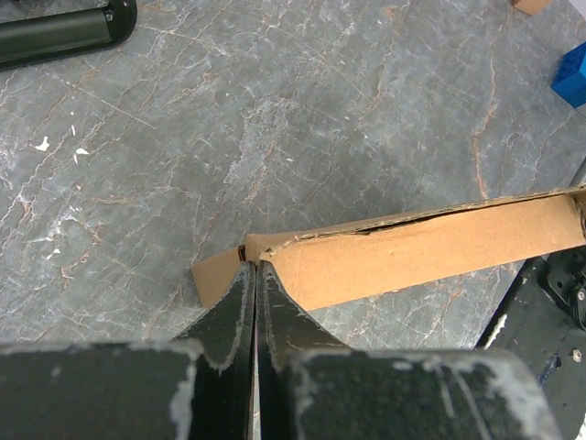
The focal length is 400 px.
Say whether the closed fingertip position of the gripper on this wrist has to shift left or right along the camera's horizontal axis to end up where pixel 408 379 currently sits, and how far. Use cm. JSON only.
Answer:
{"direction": "right", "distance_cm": 2.3}

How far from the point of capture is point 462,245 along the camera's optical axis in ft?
0.638

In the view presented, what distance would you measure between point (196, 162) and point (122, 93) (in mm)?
77

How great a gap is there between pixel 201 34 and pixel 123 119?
104mm

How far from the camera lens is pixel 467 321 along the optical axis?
1.160 ft

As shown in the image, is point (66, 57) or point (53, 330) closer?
point (53, 330)

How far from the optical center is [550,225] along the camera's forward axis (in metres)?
0.222

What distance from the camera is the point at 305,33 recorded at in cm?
36.7

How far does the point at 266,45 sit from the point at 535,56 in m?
0.335

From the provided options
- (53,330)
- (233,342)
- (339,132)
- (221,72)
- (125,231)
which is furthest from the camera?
(339,132)

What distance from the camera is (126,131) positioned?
284mm

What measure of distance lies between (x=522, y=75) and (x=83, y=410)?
54.4 cm

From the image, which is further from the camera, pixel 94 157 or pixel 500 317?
pixel 500 317

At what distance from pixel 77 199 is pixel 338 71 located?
0.825 feet

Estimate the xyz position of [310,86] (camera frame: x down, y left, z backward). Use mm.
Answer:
(-118, -15, -354)

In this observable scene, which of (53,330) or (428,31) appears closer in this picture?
(53,330)

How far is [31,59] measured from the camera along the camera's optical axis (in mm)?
263

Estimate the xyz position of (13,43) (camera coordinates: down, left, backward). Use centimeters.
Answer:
(-11.9, 18.8, -25.0)

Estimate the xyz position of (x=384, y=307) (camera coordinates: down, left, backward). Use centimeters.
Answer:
(7.1, -7.3, -32.7)

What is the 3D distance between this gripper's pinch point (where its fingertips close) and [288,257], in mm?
15

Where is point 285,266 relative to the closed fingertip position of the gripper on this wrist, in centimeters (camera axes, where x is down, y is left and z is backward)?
(-0.1, -1.1, -0.7)

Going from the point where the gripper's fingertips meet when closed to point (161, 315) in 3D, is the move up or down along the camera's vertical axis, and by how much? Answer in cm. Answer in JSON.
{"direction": "down", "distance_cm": 4.6}

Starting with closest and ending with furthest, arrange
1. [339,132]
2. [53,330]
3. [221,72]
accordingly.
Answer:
[53,330] → [221,72] → [339,132]

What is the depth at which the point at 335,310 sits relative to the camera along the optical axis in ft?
1.019

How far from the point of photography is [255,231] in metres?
0.302

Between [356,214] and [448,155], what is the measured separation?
124 mm

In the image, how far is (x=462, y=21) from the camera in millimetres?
451
